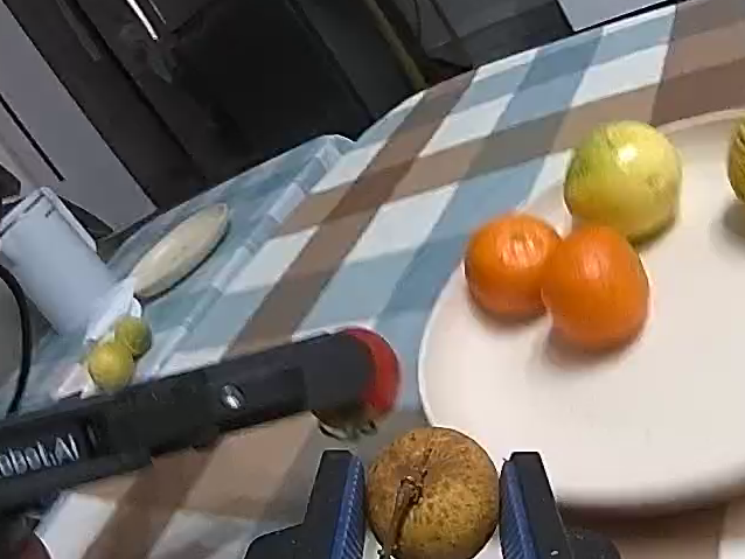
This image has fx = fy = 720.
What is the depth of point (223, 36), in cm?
251.7
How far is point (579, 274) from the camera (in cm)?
26.0
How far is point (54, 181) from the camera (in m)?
3.555
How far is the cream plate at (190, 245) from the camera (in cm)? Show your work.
Actual size ≈ 19.1 cm
Opposite edges: (134, 289), (227, 212)
Size in the image = sqrt((227 - 134)^2 + (289 - 212)^2) = 121 px
Distance from the camera = focal length * actual size / size in the image = 720 * 19.1 / 121 = 113.7 cm
